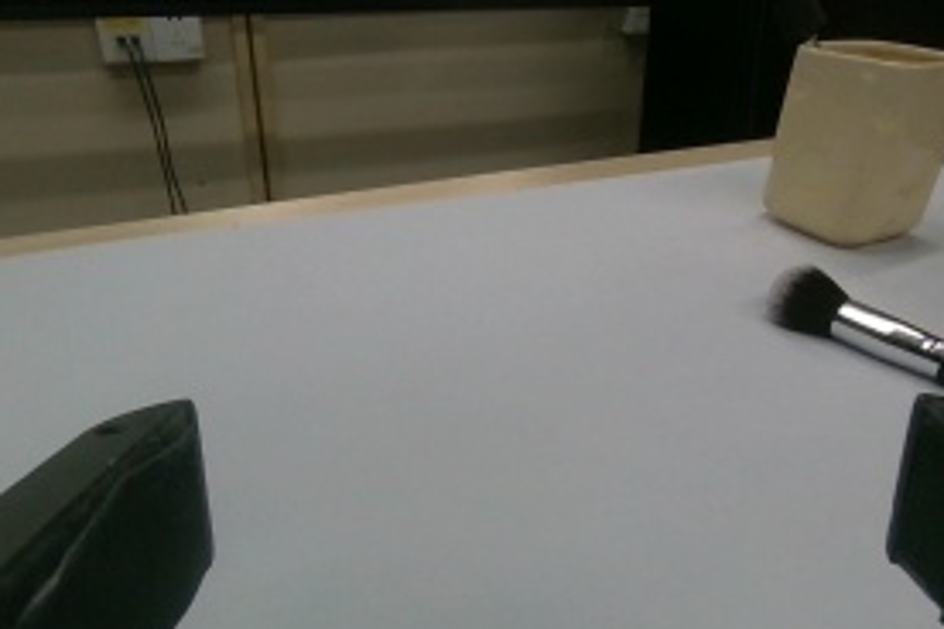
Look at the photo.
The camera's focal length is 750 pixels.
the cream square cup physical width:
96 mm.
the brush camera range:
360 mm.
the cream square cup camera distance:
414 mm.
